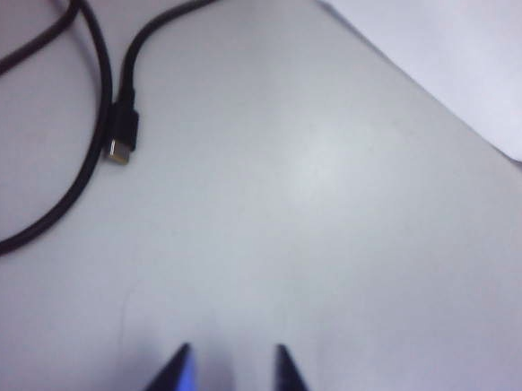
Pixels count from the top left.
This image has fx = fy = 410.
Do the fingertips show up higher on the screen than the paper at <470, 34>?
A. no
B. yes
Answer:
A. no
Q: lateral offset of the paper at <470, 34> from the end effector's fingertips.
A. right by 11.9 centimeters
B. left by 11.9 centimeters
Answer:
A. right by 11.9 centimeters
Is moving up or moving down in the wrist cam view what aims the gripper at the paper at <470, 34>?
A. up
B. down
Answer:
A. up
